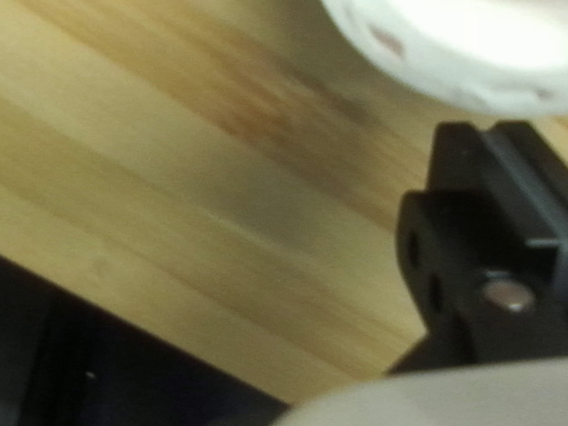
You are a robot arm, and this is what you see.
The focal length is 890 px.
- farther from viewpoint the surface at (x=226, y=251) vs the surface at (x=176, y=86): The surface at (x=226, y=251).
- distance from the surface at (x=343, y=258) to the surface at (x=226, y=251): 1.1 inches.
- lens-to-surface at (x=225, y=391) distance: 21.0 inches.
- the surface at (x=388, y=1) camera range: 5.3 inches.
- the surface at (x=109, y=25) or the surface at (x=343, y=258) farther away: The surface at (x=343, y=258).
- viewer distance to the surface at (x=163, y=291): 8.8 inches.
